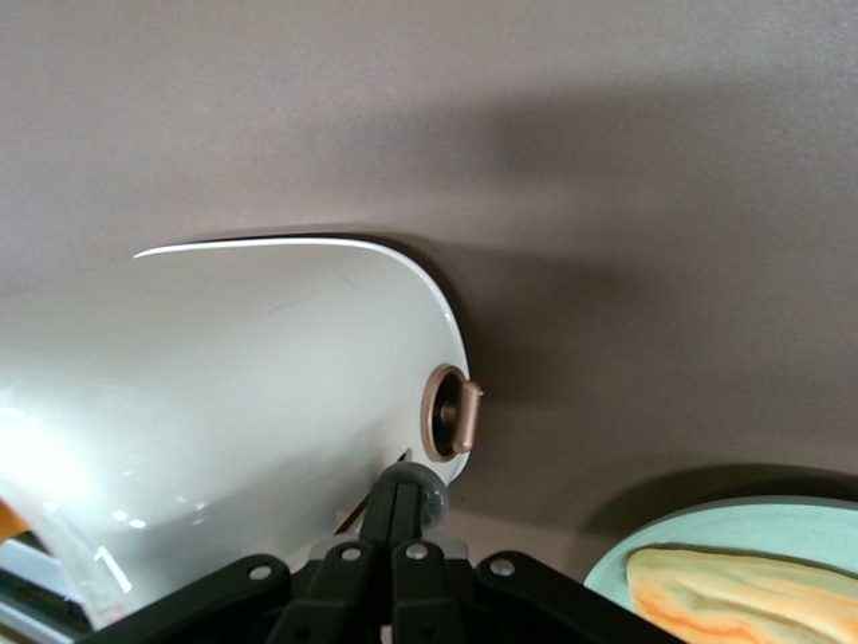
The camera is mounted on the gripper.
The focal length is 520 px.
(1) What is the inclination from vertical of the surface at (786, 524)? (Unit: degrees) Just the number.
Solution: 79
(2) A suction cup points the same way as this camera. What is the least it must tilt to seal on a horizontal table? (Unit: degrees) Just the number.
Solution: 35
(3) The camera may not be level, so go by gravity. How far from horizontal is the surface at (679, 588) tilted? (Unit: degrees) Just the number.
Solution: 66
